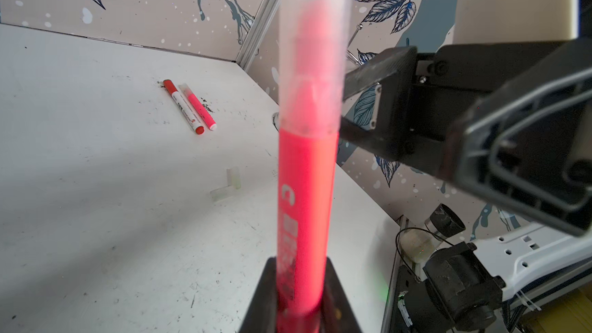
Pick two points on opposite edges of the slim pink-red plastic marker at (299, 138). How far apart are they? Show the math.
Real size ~ 1.4 cm
Edges: (279, 137), (337, 141)
Size in pixels = sqrt((337 - 279)**2 + (141 - 137)**2) = 58 px
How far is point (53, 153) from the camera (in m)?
0.267
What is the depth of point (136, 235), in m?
0.255
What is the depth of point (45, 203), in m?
0.231
